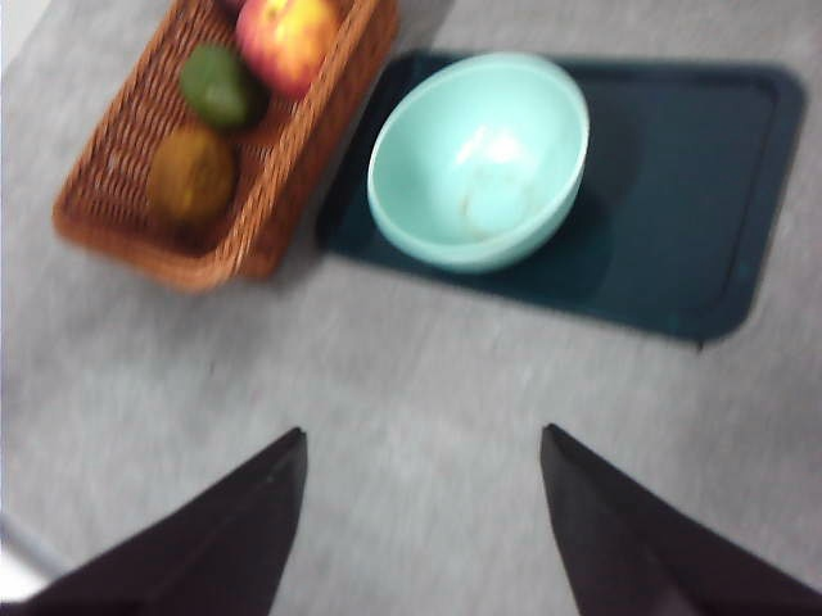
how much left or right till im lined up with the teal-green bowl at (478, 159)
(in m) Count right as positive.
0.035
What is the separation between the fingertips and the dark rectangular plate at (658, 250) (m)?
0.231
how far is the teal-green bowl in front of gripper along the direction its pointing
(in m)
0.266
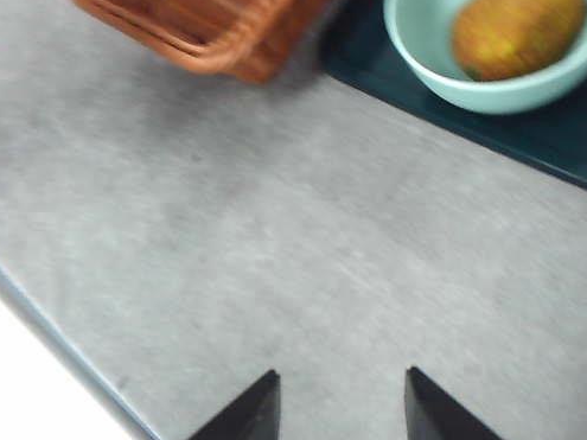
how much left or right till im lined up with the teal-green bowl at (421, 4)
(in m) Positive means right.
0.046
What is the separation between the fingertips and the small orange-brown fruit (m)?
0.233
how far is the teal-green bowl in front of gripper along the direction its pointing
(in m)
0.236
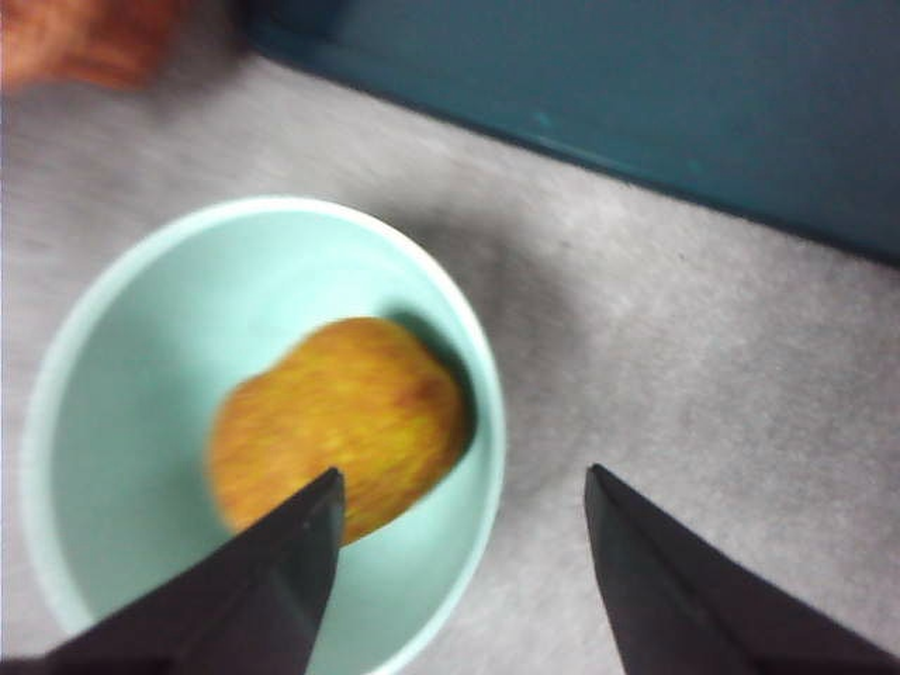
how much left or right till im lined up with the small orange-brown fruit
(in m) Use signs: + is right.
-0.025
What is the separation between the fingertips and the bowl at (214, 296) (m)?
0.107
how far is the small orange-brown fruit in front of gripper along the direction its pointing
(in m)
0.034
